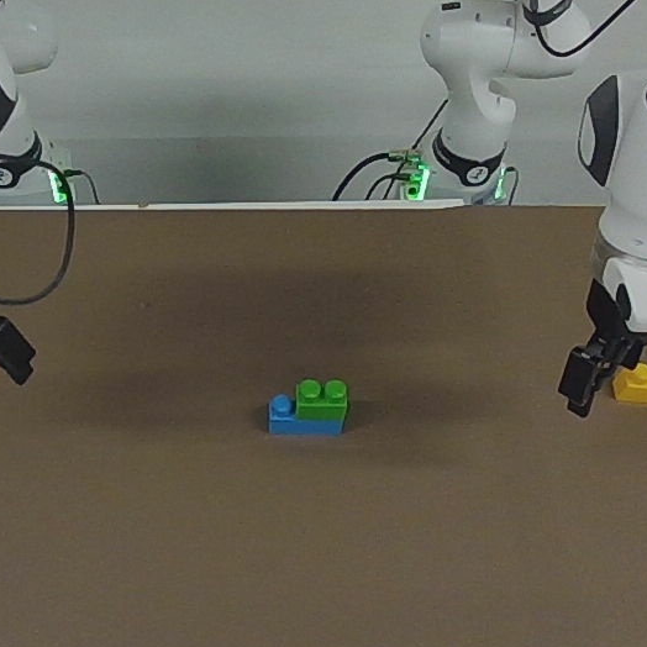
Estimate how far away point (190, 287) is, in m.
1.148
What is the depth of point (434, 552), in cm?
91.1
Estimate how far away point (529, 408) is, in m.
1.026
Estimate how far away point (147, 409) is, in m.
1.020
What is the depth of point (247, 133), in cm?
190.5
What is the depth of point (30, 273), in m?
1.155
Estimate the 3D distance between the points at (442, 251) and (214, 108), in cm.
86.7
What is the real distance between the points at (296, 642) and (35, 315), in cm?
58.7
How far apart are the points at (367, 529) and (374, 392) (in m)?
0.201
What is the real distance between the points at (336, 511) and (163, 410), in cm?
26.5
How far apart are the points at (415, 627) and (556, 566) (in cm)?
19.0
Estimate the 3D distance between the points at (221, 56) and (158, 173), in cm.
37.5
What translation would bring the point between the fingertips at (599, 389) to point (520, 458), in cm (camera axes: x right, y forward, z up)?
-2.6, 16.5, -9.7
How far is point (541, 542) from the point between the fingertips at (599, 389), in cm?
21.6
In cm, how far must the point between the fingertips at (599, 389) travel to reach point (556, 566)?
22.9
